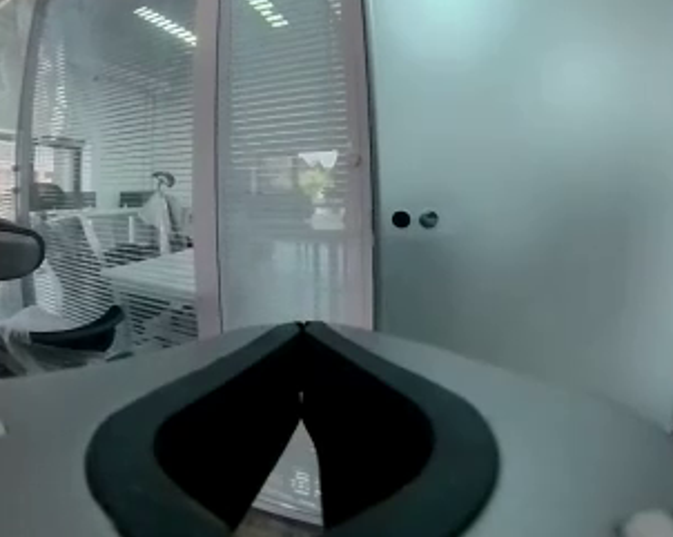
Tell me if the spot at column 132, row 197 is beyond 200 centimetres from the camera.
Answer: Nope.
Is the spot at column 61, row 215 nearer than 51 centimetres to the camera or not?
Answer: Nope.
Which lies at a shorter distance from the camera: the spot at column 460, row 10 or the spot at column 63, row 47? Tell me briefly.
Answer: The spot at column 460, row 10 is nearer the lens.
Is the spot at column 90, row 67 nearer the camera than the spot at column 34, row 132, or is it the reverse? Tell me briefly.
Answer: Should be the spot at column 90, row 67.
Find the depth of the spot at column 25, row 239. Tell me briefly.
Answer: Its depth is about 15.0 centimetres.
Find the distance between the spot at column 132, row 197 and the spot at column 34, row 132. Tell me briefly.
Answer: Close to 72.4 centimetres.
